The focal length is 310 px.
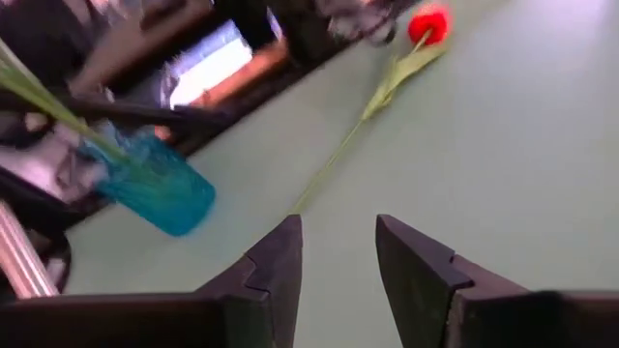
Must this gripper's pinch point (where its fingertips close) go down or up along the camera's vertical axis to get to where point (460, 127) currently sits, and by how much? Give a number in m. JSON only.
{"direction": "up", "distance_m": 0.052}

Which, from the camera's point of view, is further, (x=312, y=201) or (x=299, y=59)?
(x=299, y=59)

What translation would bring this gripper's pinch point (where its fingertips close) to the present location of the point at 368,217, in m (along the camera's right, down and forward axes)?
(0.024, 0.011, 0.100)

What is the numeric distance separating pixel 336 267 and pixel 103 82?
0.661 meters

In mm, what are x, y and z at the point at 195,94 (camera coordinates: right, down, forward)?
(-190, -127, 495)

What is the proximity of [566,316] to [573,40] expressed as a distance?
26.9 centimetres

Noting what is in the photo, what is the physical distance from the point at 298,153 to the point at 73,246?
28.3 cm

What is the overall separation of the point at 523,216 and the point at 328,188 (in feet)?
0.416

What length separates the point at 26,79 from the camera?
199 mm

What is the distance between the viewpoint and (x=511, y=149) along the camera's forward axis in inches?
7.63

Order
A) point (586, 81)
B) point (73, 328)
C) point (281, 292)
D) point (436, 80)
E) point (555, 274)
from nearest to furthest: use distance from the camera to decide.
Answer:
point (73, 328) → point (281, 292) → point (555, 274) → point (586, 81) → point (436, 80)

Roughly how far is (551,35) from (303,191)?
224 mm

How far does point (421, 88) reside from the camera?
264mm

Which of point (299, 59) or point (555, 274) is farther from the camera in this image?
point (299, 59)

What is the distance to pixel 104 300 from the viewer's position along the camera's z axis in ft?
0.115

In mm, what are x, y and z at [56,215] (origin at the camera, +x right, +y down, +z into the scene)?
(-287, 45, 344)

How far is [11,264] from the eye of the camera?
299 mm

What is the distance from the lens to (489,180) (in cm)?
18.8

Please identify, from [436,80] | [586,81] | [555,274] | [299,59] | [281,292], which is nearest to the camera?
[281,292]

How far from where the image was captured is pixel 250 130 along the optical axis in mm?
334

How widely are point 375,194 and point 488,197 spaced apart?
0.069m

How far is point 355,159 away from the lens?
0.247 meters

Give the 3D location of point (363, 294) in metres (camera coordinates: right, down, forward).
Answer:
(0.027, 0.069, 0.180)

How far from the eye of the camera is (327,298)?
188 millimetres

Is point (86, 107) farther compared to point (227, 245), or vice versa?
point (86, 107)

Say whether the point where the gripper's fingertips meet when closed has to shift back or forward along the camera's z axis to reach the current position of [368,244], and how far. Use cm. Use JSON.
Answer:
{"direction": "forward", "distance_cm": 8.8}

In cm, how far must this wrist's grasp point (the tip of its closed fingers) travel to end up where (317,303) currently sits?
10.0
